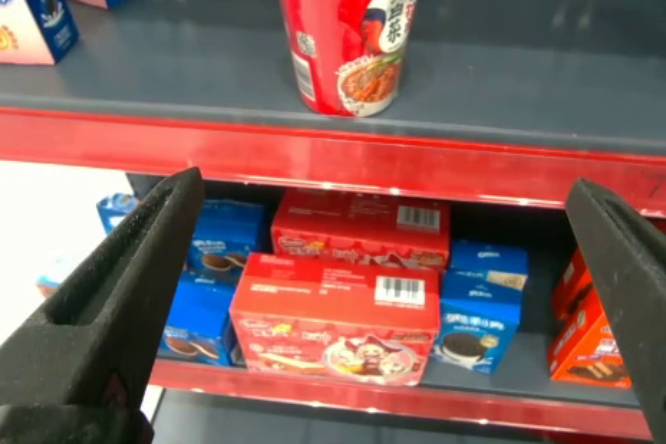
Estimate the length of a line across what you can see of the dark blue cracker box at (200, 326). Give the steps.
Real size ≈ 11.2 cm
Edges: (195, 361), (209, 279)
Size in the image = √((209 - 195)² + (361 - 279)²) = 83 px
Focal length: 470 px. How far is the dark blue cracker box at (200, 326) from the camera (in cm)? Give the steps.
Distance from the camera = focal length · real size / size in the image = 470 · 11.2 / 83 = 63.4 cm
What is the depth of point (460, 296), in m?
0.573
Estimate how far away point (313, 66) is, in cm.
30.2
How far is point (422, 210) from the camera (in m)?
0.610
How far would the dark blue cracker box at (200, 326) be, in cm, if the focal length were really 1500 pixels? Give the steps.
Distance from the camera = focal length · real size / size in the image = 1500 · 11.2 / 83 = 202.4 cm
